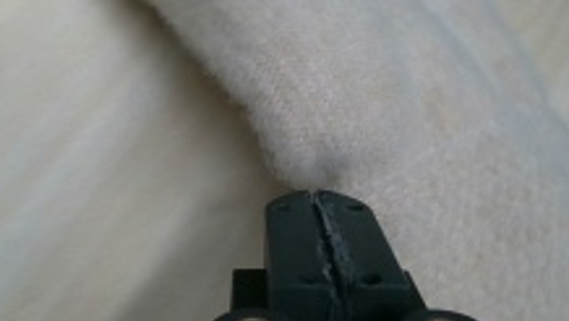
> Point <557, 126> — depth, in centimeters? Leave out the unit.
15.6
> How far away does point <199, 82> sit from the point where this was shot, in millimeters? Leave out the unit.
134
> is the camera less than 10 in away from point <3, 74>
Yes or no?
Yes
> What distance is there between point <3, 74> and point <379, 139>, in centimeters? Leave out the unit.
8.0
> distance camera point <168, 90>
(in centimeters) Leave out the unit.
13.0
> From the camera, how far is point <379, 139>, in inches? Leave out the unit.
4.2
